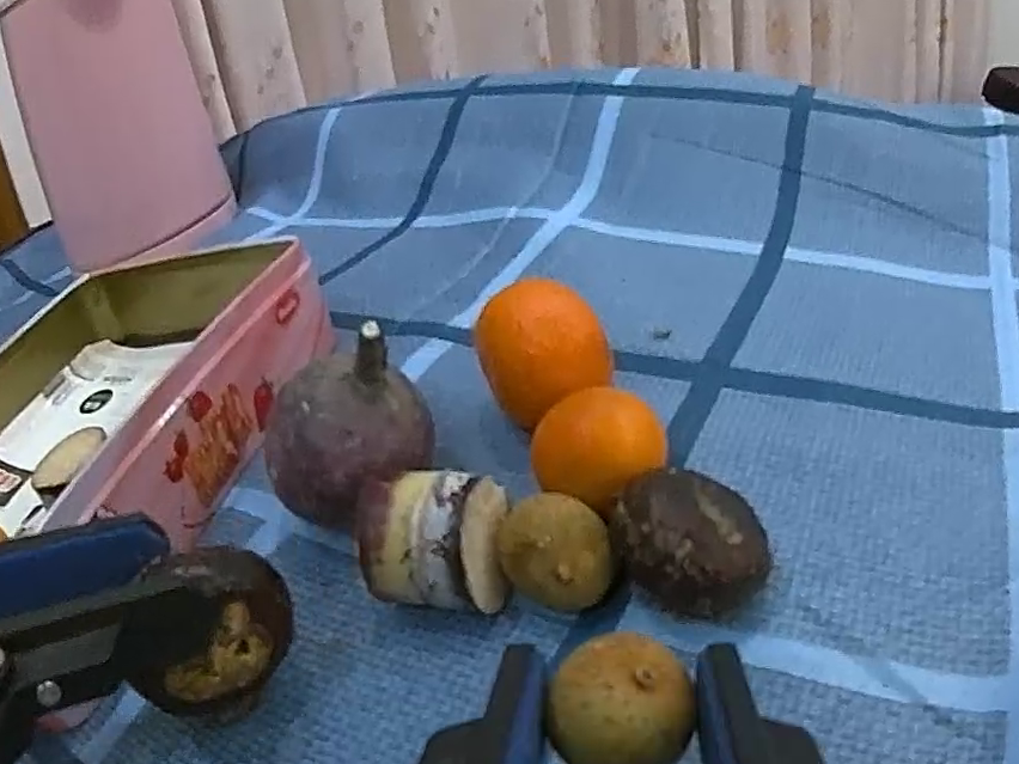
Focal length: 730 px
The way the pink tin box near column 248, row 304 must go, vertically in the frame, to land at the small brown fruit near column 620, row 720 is down.
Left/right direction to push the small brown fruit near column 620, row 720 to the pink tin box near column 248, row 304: left.
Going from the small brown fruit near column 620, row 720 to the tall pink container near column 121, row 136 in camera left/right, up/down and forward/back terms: 31.7 centimetres left, 25.9 centimetres up and 24.7 centimetres forward.
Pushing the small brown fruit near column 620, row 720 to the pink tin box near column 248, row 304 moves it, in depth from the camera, farther
